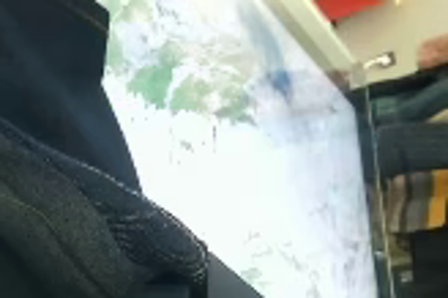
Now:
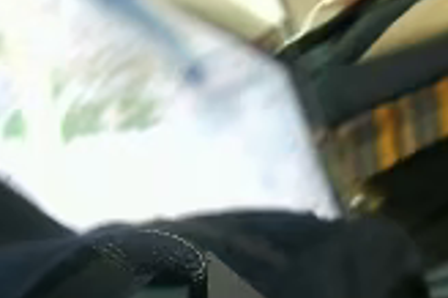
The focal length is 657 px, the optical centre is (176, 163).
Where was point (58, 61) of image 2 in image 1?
[178, 37]
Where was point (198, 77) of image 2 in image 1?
[286, 91]
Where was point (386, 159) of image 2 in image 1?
[432, 220]
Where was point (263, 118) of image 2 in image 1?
[331, 149]
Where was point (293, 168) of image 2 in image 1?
[347, 204]
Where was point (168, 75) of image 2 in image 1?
[262, 80]
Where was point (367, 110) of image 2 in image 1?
[425, 170]
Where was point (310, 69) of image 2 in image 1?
[374, 117]
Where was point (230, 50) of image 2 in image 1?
[315, 76]
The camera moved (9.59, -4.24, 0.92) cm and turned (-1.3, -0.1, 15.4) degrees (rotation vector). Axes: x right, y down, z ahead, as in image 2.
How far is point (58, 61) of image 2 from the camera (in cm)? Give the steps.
In image 1: (178, 37)
Lens distortion: small
With the camera's turn undone = (178, 37) rotated by (1.3, 0.1, -15.4) degrees = (143, 26)
Parallax in x = 143 - 58 = 85 px
Pixels from centre = 143 - 176 = -33 px
Depth = (focal length · move right - pixels from centre · move ahead) / parallax = (657 · 9.59 - (-33) · 0.92) / 85 = (6300.63 - (-30.36)) / 85 = 6330.99 / 85 = 74.5 cm
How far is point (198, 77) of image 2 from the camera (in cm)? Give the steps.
In image 1: (286, 91)
Lens distortion: small
With the camera's turn undone = (286, 91) rotated by (1.3, 0.1, -15.4) degrees = (262, 49)
Parallax in x = 262 - 198 = 64 px
Pixels from centre = 262 - 176 = 86 px
Depth = (focal length · move right - pixels from centre · move ahead) / parallax = (657 · 9.59 - 86 · 0.92) / 64 = (6300.63 - 79.12) / 64 = 6221.51 / 64 = 97.2 cm
